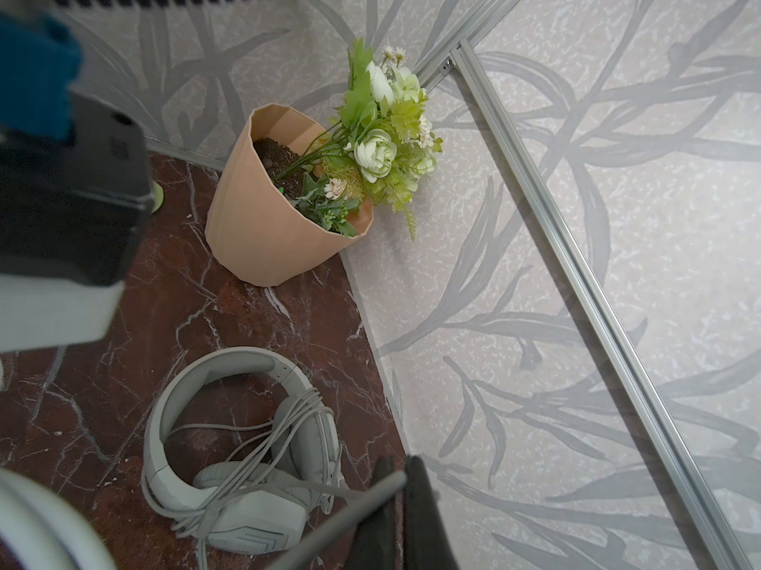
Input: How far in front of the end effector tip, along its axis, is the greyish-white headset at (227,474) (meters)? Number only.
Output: 0.133
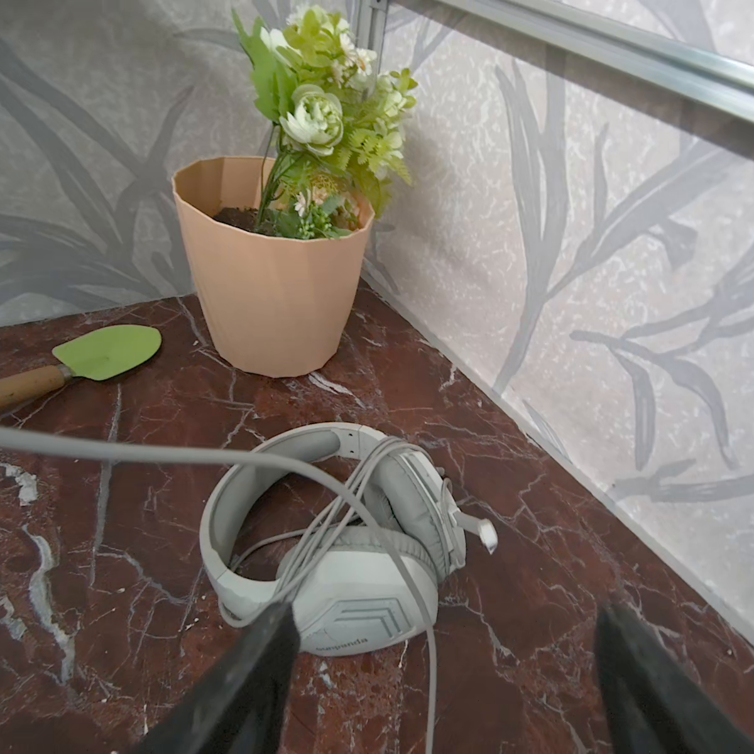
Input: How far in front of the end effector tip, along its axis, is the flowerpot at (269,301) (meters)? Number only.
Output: 0.354
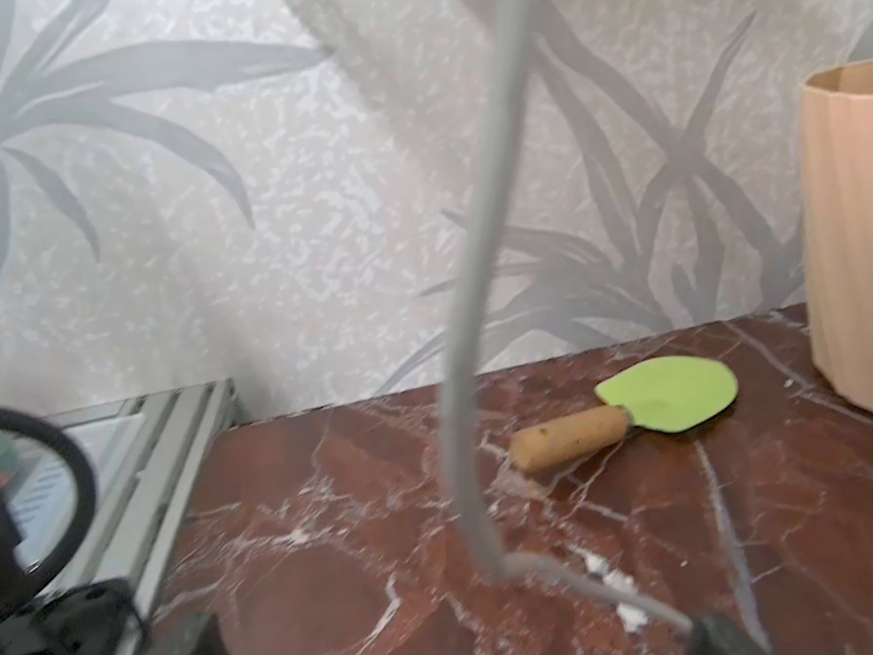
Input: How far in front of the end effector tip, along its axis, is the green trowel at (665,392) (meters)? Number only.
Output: 0.281
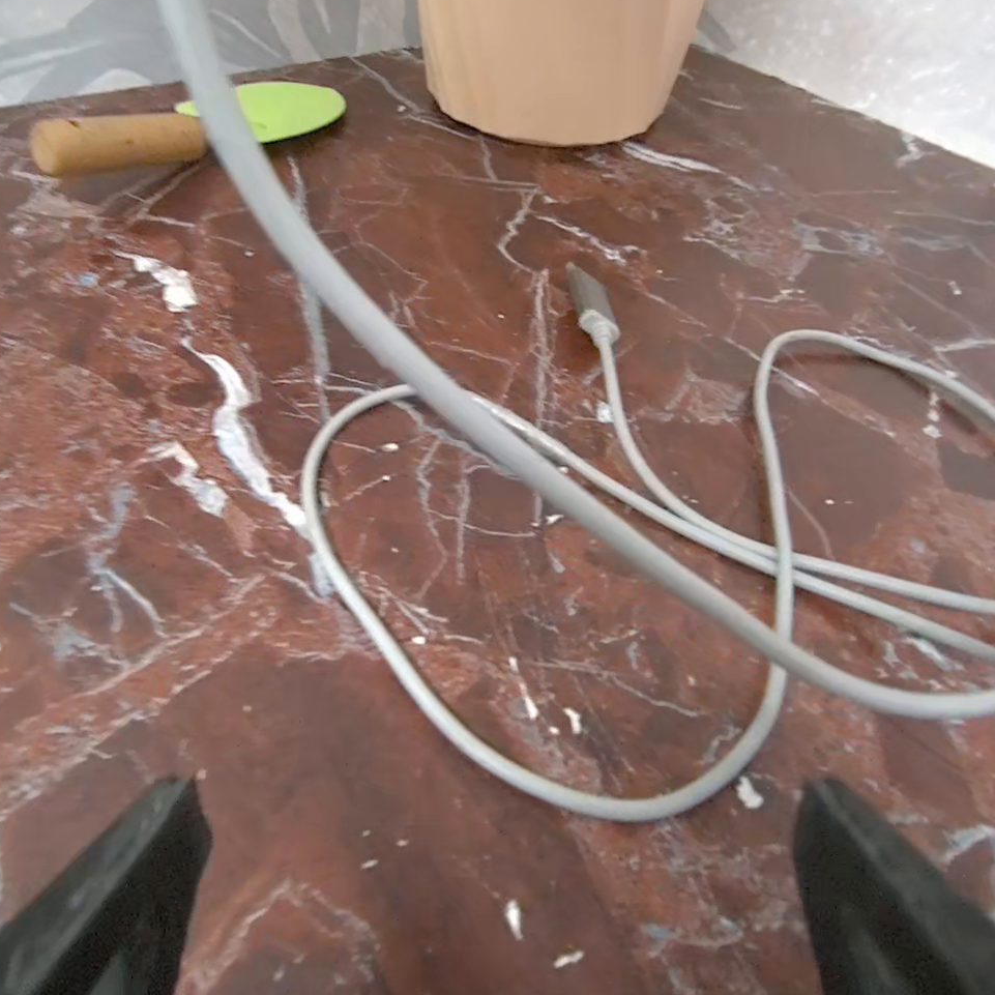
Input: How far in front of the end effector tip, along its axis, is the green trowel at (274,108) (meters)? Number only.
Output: 0.388
